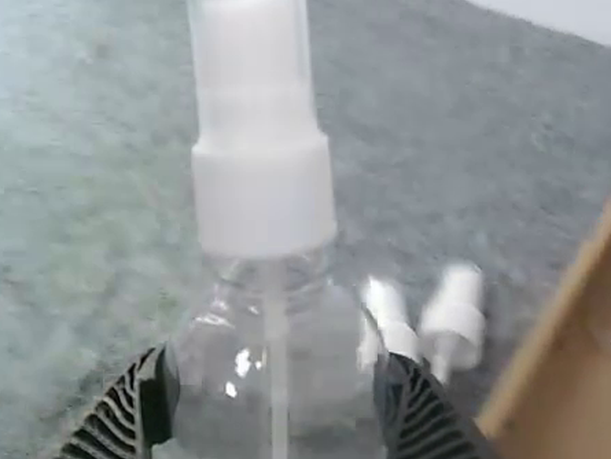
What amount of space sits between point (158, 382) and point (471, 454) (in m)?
0.06

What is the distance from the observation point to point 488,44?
1.530 feet

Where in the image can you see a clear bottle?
[262, 367]

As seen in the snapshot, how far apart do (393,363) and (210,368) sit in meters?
0.04

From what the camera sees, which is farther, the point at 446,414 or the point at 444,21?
the point at 444,21

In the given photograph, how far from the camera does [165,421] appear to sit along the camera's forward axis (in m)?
0.12

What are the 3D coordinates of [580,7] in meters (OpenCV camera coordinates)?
(0.210, -0.169, 0.479)

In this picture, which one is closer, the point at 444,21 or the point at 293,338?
the point at 293,338

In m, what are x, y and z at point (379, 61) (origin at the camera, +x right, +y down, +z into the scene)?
(0.054, -0.123, 0.458)

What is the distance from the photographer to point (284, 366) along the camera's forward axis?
0.394 feet

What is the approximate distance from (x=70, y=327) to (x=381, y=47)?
316 mm

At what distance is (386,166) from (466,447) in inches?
11.49

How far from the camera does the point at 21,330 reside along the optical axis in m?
0.26

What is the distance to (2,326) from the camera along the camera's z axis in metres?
0.26

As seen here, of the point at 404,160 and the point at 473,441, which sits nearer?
the point at 473,441

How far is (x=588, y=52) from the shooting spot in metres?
0.45

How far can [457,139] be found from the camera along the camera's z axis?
39.5 cm

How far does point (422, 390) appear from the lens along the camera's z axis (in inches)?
4.44
